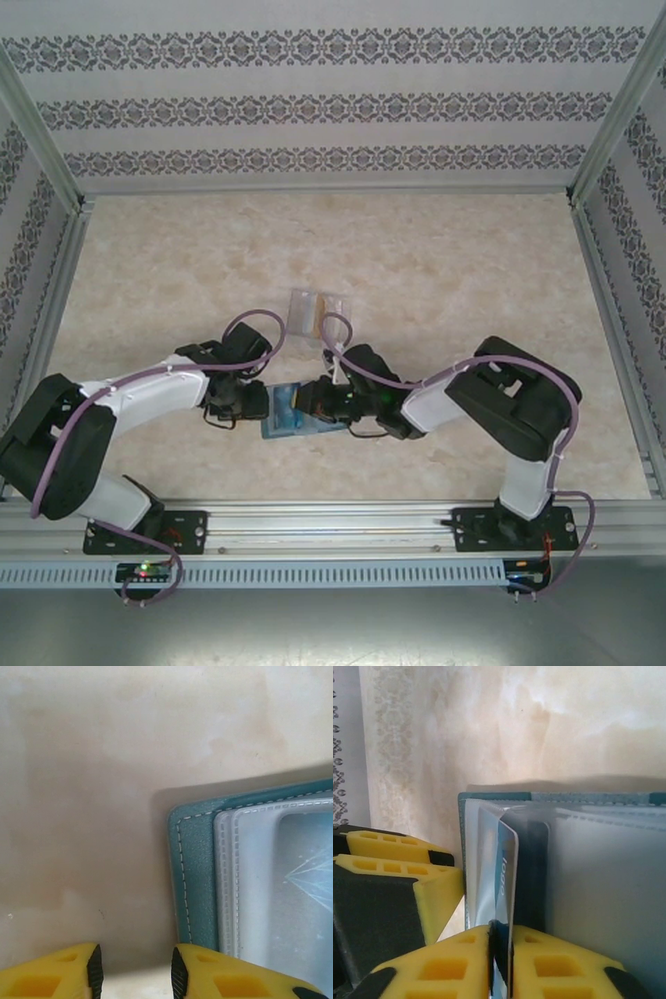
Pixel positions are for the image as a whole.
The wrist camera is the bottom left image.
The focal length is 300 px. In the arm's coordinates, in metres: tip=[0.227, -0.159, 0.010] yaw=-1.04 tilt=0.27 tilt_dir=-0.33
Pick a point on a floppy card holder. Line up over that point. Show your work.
Floppy card holder: pixel (197, 875)
Spot straight below the gripper: (138, 955)
Error right in the image ≈ 0.017 m
Error up in the image ≈ 0.027 m
Image right, in the arm's axes = (cos(yaw), sin(yaw)) = (cos(-1.04), sin(-1.04)) = (0.506, -0.862)
Image up, in the arm's axes = (-sin(yaw), cos(yaw)) = (0.862, 0.506)
Move = error right · image right + error up · image up = 0.017 · (0.506, -0.862) + 0.027 · (0.862, 0.506) = (0.032, -0.001) m
Target = tip + move = (0.227, -0.159) + (0.032, -0.001) = (0.259, -0.160) m
Distance to move = √(0.032² + (-0.001)²) = 0.032 m
Lined up already (within 0.02 m)? 0.032 ≥ 0.02, so no
